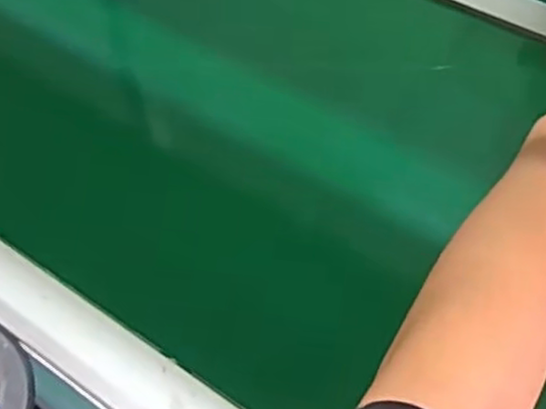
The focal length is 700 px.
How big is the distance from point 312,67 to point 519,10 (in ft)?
0.91

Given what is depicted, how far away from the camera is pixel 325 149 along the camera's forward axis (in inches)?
33.01

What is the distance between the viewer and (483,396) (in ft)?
0.90

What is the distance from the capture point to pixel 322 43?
0.82 metres

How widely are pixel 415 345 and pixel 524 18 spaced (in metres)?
0.43

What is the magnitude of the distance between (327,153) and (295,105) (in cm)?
7.0

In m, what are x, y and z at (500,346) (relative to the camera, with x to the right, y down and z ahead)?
(0.093, 0.057, 0.287)

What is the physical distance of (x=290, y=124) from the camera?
0.83 m

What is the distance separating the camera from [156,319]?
0.72 meters

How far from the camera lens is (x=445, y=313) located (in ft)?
0.96

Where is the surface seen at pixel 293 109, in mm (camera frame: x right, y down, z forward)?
(25, -115, 830)

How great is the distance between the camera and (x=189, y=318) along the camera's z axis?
751 millimetres

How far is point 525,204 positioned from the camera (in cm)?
35.1

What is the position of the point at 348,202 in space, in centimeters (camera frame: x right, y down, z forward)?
(9.2, -0.4, 84.0)

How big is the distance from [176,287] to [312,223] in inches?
7.22

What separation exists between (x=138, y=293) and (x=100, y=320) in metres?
0.26

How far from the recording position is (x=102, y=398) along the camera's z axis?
1.356 feet
